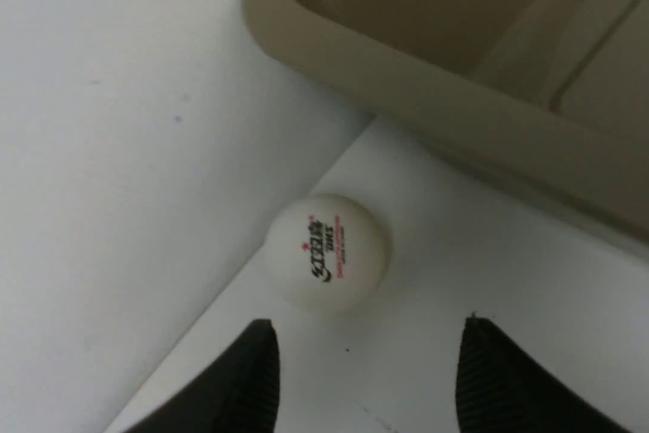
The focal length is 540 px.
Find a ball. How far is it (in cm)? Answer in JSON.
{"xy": [325, 250], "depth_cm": 16.8}
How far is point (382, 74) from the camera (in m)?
0.118
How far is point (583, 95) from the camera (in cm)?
20.0
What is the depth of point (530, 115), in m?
0.103
